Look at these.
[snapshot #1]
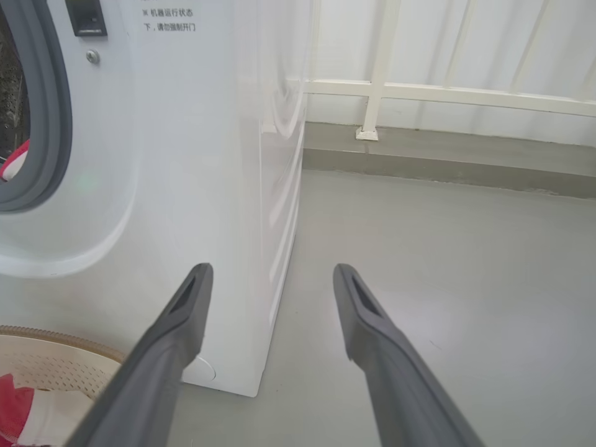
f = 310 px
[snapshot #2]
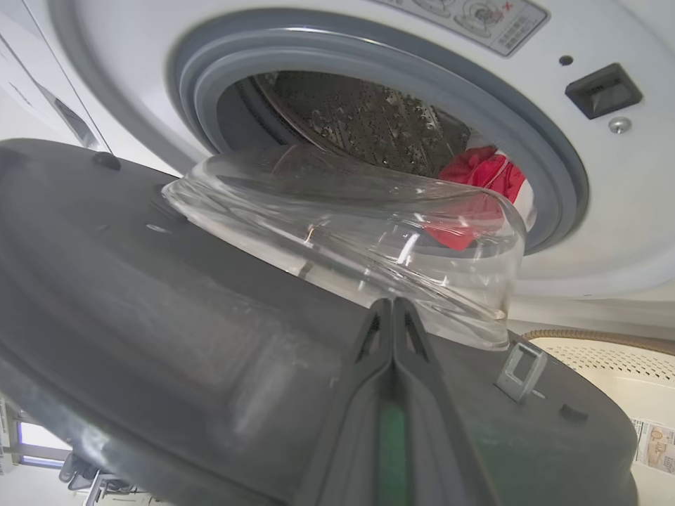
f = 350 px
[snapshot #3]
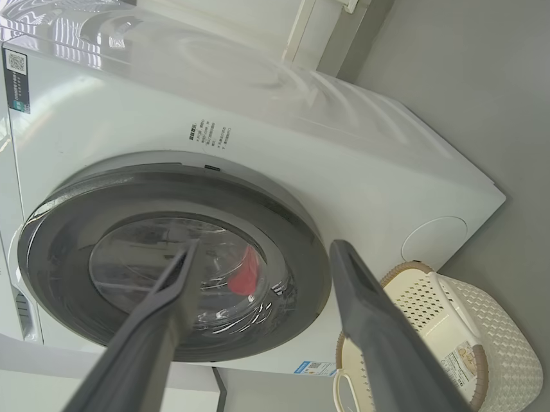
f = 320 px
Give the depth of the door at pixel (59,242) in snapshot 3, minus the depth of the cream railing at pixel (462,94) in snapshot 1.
-63.5 cm
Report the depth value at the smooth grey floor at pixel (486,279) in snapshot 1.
69.9 cm
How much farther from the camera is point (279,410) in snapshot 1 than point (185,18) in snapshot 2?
22.8 cm
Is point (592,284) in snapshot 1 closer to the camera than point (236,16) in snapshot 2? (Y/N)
N
